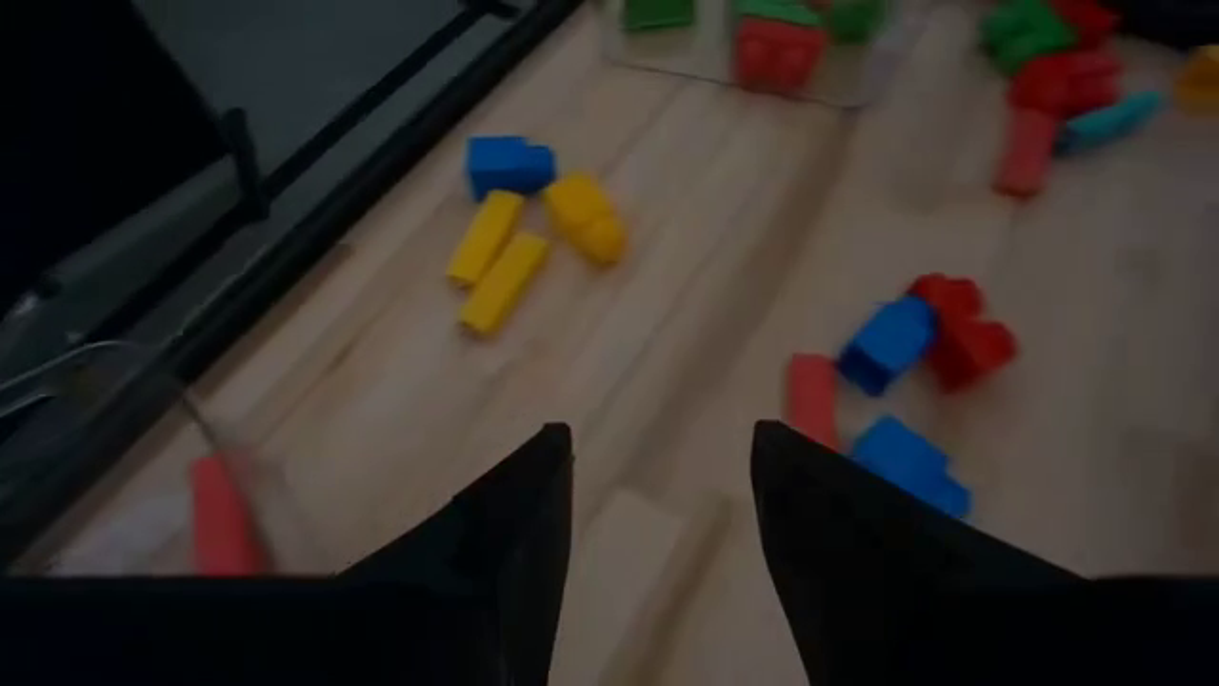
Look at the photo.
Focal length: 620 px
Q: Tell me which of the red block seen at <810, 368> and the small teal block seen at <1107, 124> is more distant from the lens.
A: Measured from the camera, the farther of the red block seen at <810, 368> and the small teal block seen at <1107, 124> is the small teal block.
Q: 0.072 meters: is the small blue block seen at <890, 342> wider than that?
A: No.
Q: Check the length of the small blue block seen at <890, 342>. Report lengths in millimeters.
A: A ruler laid along the small blue block seen at <890, 342> would read about 60 millimeters.
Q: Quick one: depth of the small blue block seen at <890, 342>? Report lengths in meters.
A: Relative to the camera, the small blue block seen at <890, 342> sits at a depth of 0.337 meters.
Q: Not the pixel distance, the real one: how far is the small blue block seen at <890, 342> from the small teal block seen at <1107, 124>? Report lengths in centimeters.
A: A string stretched from the small blue block seen at <890, 342> to the small teal block seen at <1107, 124> would measure 26.5 centimeters.
